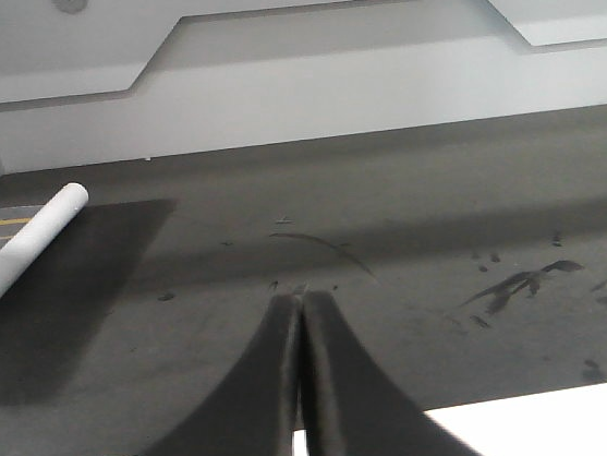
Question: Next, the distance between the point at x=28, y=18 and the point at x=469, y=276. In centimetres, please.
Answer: Approx. 78.1 cm

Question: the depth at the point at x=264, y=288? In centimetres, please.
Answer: Approx. 52.0 cm

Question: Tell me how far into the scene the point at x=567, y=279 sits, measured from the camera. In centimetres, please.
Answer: Approx. 49.0 cm

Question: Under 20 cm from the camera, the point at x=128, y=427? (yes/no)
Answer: No

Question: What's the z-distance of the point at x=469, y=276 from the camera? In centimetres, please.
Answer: Approx. 50.9 cm

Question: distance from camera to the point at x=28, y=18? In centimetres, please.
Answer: Approx. 84.4 cm

